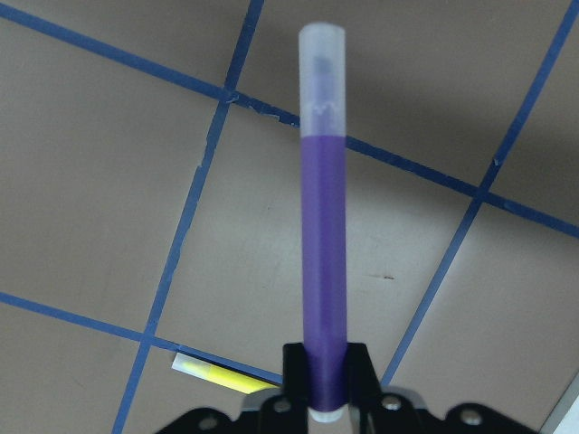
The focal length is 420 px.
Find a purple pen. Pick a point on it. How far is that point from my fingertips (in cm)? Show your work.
Where the fingertips would meet: at (324, 368), depth ≈ 16.0 cm
Purple pen: at (322, 68), depth ≈ 14.1 cm
Forward = object depth − fingertip depth = 14.1 − 16.0 = -1.9 cm
Right of the fingertips ≈ -0.2 cm
Down from the fingertips ≈ -10.8 cm
Straight-line distance = √(forward² + right² + down²) = √((-1.9)² + (-0.2)² + (-10.8)²) = 11.0 cm
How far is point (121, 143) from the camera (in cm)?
34.3
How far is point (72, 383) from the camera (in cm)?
41.1
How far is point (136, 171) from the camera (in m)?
0.351
